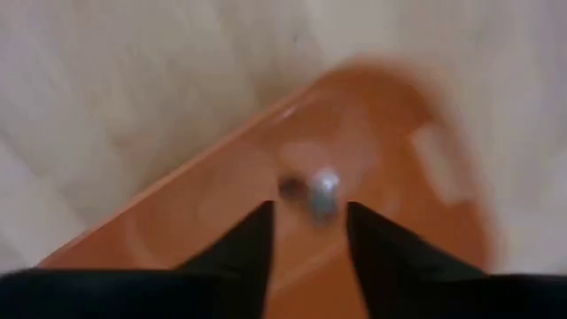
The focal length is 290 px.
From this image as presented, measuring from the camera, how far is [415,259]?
6.3cm

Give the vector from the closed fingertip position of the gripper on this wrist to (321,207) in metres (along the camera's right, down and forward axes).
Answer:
(0.013, 0.013, 0.086)

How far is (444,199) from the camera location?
0.685 feet

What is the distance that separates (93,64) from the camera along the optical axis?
15.1 centimetres

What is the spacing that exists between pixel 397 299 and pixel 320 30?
0.459 feet

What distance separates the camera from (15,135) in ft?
0.516

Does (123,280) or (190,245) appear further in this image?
(190,245)

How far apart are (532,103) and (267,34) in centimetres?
18.2

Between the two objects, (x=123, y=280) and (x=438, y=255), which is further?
(x=438, y=255)

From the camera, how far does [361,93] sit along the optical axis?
0.173 m

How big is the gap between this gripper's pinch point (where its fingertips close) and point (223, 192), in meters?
0.085

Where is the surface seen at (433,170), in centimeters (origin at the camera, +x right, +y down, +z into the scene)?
(10.3, 0.7, 19.9)

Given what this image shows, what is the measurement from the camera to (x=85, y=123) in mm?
160

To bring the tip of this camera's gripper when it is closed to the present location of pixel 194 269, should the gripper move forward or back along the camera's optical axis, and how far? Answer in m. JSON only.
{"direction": "back", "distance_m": 0.054}

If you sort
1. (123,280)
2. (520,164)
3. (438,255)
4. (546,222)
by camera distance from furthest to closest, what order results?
(546,222) → (520,164) → (438,255) → (123,280)

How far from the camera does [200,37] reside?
153 millimetres

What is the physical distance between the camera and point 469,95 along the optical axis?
183 millimetres

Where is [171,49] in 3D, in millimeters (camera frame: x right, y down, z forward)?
(-62, -60, 153)

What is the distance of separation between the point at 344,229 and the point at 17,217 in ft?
0.682

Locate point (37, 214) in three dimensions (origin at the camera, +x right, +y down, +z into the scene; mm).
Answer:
(-153, 33, 174)

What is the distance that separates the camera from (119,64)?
0.152 m

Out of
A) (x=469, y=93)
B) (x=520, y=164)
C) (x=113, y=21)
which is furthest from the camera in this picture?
(x=520, y=164)

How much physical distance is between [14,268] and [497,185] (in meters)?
0.339

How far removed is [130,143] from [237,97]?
0.225 ft

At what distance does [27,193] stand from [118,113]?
7.6 centimetres

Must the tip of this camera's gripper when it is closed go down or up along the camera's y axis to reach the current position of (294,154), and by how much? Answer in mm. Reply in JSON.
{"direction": "up", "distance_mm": 23}

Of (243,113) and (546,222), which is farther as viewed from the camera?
(546,222)
